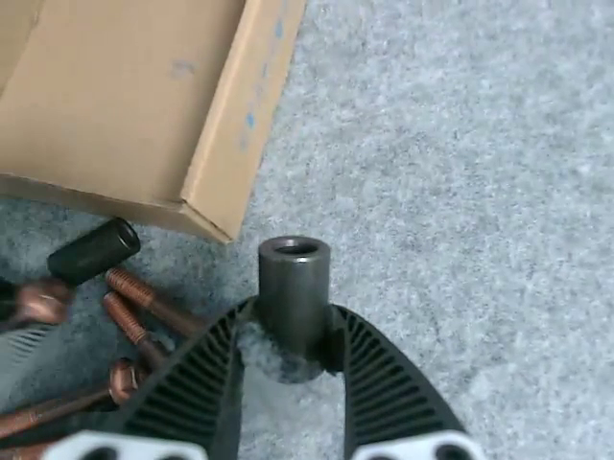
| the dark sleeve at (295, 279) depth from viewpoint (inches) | 4.1 |
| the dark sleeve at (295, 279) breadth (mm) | 18 |
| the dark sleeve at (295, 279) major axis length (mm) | 31 |
